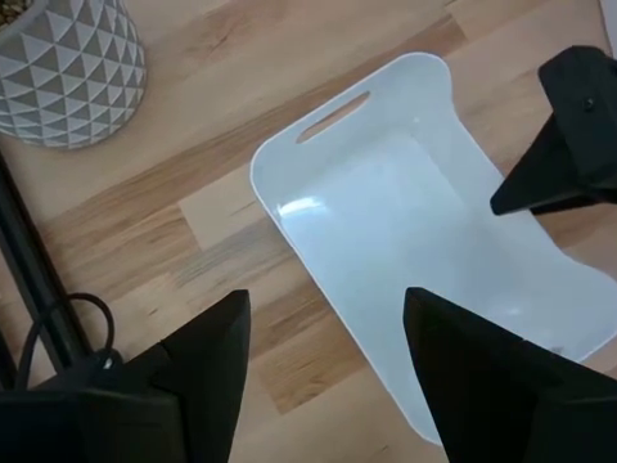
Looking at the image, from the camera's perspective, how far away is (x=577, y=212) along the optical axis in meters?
0.323

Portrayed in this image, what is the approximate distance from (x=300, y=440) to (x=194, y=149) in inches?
9.01

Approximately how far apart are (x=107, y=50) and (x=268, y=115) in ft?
0.398

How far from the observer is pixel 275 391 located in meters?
0.295

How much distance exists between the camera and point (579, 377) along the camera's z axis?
63 mm

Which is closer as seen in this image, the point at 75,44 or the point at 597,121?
the point at 597,121

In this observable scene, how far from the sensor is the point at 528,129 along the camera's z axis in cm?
33.2

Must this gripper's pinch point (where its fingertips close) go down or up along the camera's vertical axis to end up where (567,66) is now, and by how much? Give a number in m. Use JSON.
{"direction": "up", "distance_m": 0.085}

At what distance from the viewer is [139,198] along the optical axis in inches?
12.39

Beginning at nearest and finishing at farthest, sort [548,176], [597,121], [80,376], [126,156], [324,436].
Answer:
[597,121] < [548,176] < [80,376] < [324,436] < [126,156]

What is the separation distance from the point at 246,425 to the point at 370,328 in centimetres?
11.2

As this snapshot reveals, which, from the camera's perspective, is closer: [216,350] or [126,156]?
[216,350]

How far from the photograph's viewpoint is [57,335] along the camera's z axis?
0.283 meters

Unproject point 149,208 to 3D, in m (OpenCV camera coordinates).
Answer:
(-0.122, -0.017, 0.314)

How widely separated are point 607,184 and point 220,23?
0.982 ft

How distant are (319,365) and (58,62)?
0.833ft

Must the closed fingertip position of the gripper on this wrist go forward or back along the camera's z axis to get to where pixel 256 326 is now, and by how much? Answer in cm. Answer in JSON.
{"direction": "forward", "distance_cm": 19.2}

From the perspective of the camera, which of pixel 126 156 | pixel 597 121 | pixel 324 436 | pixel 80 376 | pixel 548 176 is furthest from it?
pixel 126 156

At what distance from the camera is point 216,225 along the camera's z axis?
1.027 feet

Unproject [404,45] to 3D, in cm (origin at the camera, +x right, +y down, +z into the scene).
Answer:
(7.7, -15.0, 34.2)

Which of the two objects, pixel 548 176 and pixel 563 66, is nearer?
pixel 563 66

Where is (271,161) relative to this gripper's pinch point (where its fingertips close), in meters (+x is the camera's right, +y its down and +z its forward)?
(-0.031, -0.071, 0.190)

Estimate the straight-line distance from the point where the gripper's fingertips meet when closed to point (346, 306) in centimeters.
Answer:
20.0

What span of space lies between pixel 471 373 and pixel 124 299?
11.14 inches

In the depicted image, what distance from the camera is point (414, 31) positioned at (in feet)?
1.128

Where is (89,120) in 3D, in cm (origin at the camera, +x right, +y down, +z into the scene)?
(-15.4, -7.8, 28.5)

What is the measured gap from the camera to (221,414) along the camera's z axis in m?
0.077
